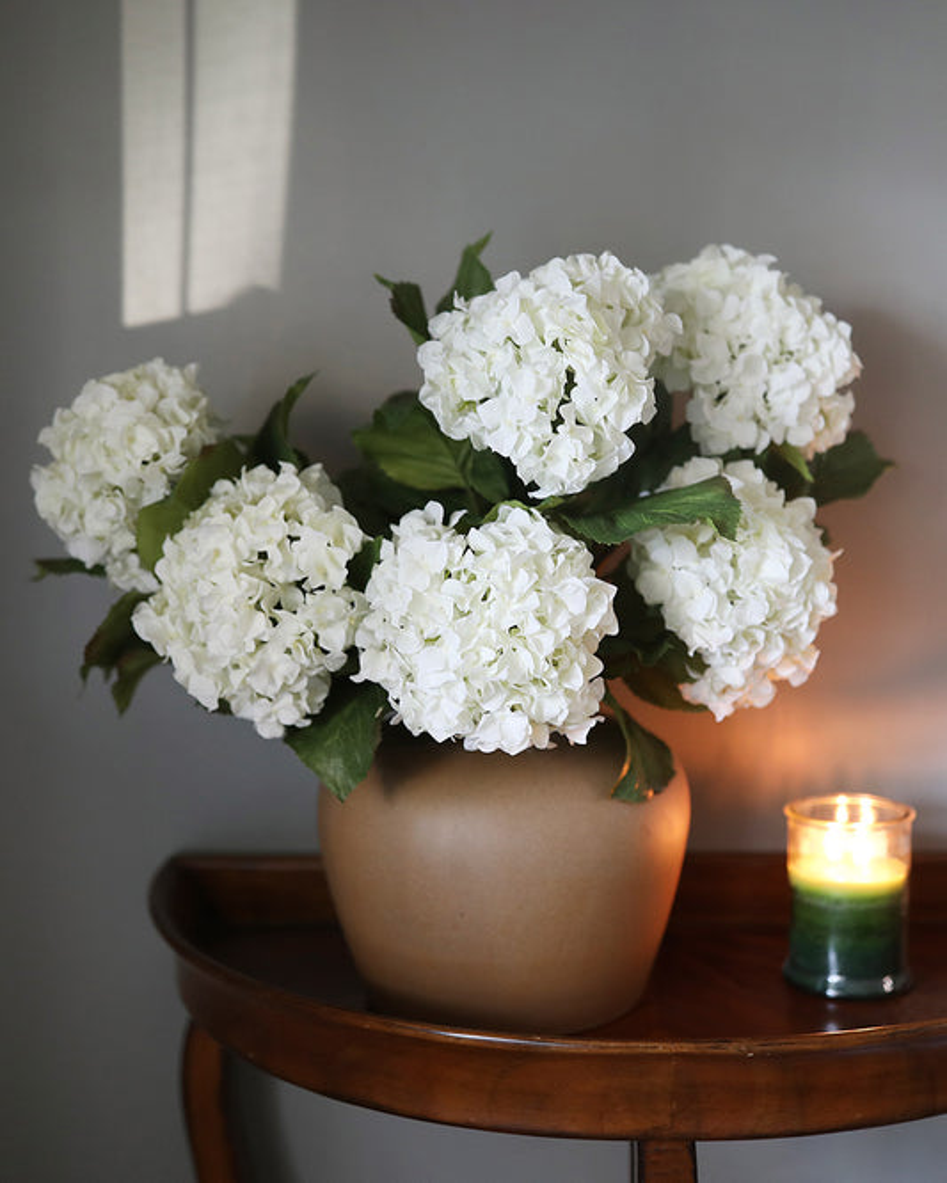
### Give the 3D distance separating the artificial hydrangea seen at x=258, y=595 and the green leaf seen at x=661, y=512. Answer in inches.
8.9 inches

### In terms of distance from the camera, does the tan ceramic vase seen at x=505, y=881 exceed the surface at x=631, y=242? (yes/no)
no

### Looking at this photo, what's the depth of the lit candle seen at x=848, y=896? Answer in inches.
45.1 inches

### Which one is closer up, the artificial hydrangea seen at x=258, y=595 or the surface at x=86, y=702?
the artificial hydrangea seen at x=258, y=595

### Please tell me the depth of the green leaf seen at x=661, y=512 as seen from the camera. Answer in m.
1.003 meters

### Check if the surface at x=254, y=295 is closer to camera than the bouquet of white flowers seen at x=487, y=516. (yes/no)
no

